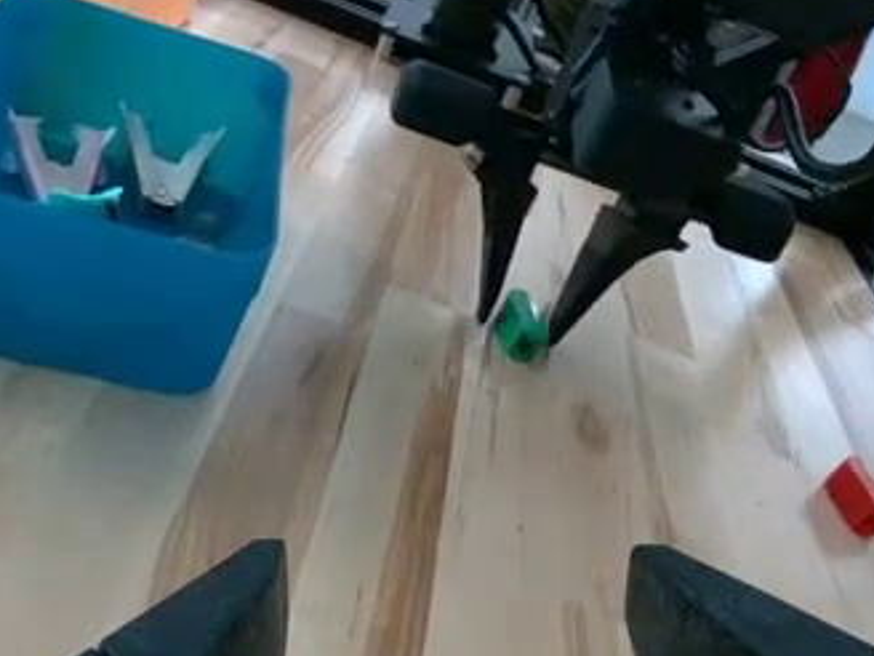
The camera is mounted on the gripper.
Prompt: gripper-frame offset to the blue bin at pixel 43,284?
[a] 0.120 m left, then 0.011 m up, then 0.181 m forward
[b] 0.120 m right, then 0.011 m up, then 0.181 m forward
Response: a

